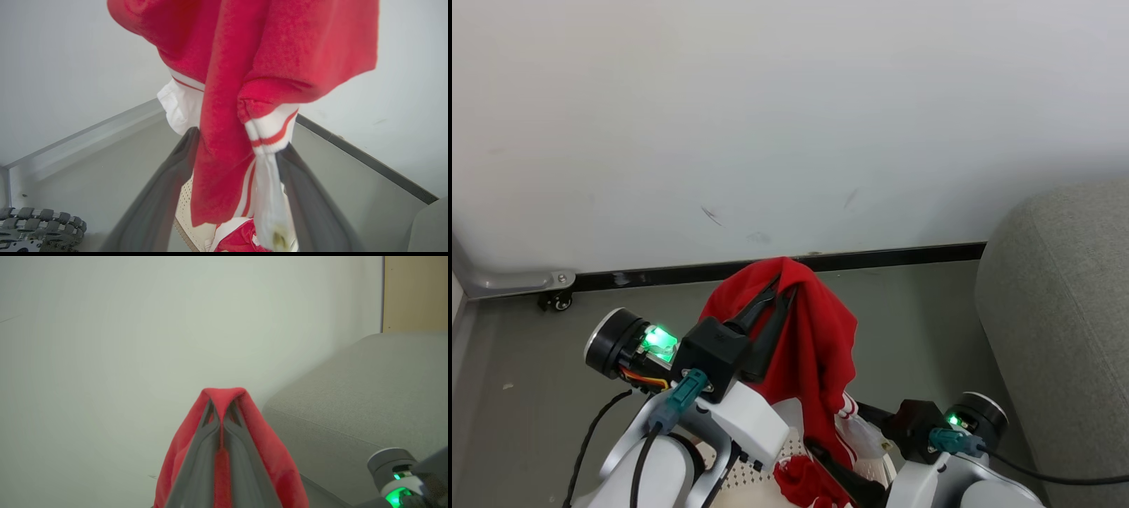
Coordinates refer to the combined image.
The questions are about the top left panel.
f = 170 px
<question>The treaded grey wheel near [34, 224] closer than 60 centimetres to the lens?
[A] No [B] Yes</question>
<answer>[B]</answer>
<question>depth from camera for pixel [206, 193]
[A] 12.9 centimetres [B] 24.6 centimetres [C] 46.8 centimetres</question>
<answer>[A]</answer>
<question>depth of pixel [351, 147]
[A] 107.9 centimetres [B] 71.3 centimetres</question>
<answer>[B]</answer>
